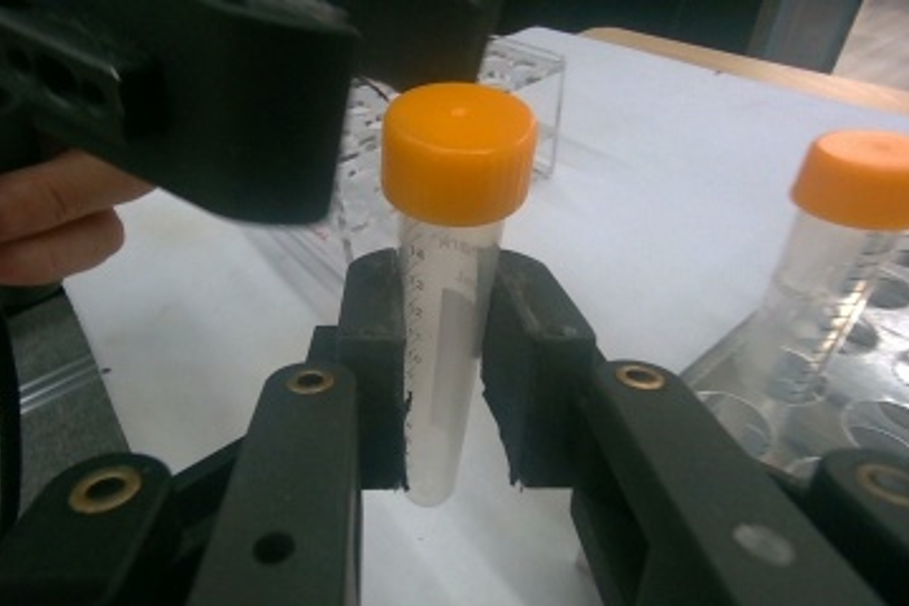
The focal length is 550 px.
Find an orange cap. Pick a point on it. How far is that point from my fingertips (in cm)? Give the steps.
Where the fingertips would meet: pixel (446, 335), depth ≈ 11.2 cm
Orange cap: pixel (460, 127), depth ≈ 6.2 cm
Ahead = object depth - fingertip depth = 6.2 - 11.2 = -5.0 cm
Right of the fingertips ≈ -0.2 cm
Down from the fingertips ≈ -2.6 cm
Straight-line distance = sqrt(ahead^2 + right^2 + down^2) = sqrt((-5.0)^2 + (-0.2)^2 + (-2.6)^2) = 5.6 cm
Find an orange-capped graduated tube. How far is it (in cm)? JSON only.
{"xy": [867, 185], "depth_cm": 9.3}
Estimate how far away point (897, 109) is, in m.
0.407
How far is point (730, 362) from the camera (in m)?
0.132
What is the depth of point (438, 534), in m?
0.182
